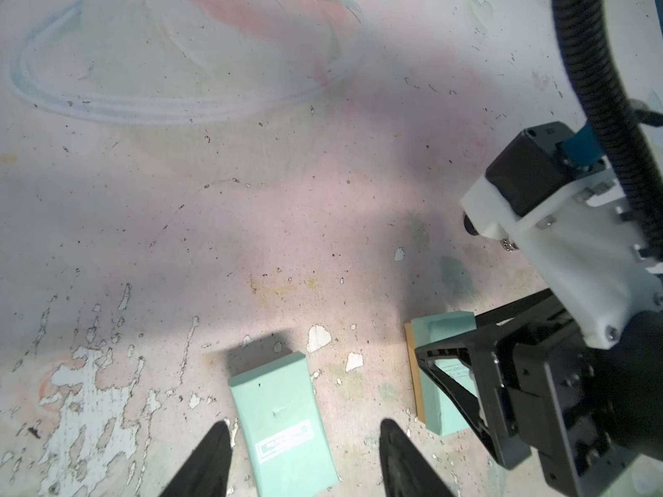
What is the depth value of the surface at <595, 278> (centimeters)? Format: JSON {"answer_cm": 12.7}
Work out how far the surface at <308, 432> is from the surface at <562, 27>. (Unit: centimeters) Format: JSON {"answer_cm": 20.6}
What's the camera depth reading for the surface at <562, 27> (centimeters)? Format: JSON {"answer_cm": 10.0}
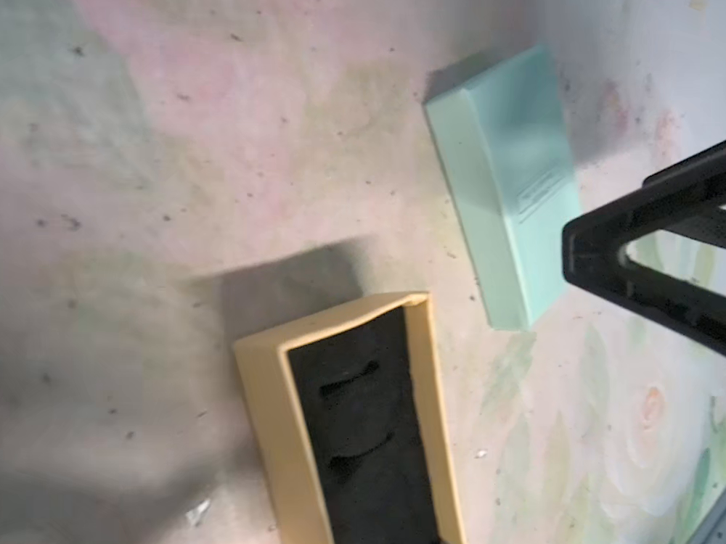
What is the depth value of the surface at <324, 355> (centimeters)? Format: JSON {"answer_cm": 11.3}
Work out how far the surface at <0, 220> is from the surface at <226, 358>. (Unit: centimeters) Format: JSON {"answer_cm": 5.2}
What's the camera depth reading for the surface at <578, 131> (centimeters)? Format: JSON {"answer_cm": 22.9}
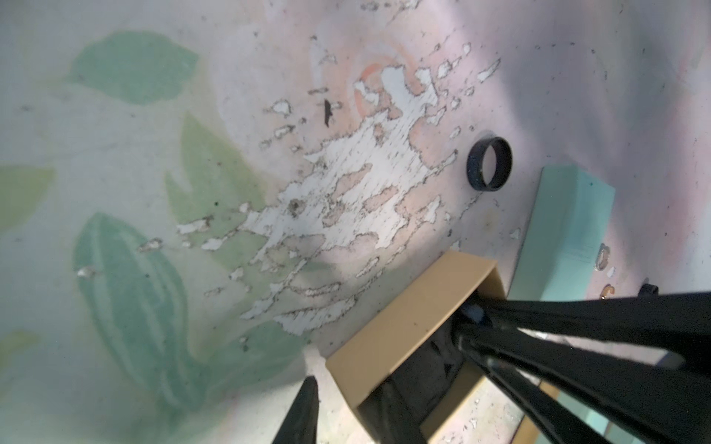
What is the depth value of the surface at <564, 50> (centimeters)? Format: JSON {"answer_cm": 13.0}
Work out how far the surface at <564, 50> is from the surface at <255, 113>. (Unit: centimeters) Format: JSON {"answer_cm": 16.1}
What's the camera depth reading for the surface at <107, 377> (centimeters)? Format: JSON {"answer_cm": 7.1}
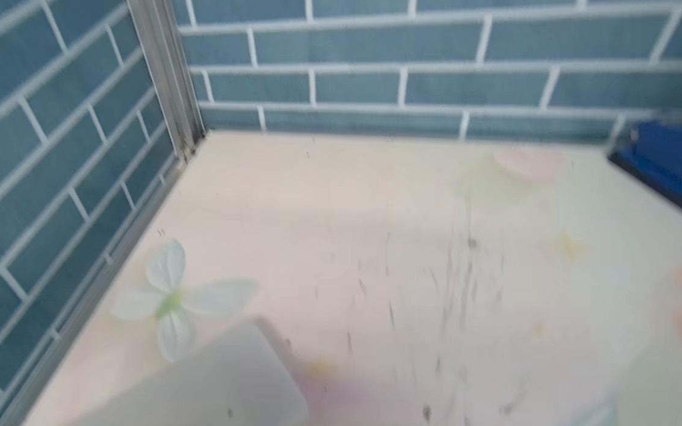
What is the depth value of the surface at <395, 339> (centimeters)? Format: JSON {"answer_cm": 27.4}
Work out how far the surface at <214, 115> is from the surface at <387, 221>. (Unit: centimeters) Format: JSON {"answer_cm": 26.8}
What's the camera depth reading for the surface at <607, 340> (centimeters)? Format: JSON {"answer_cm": 28.2}
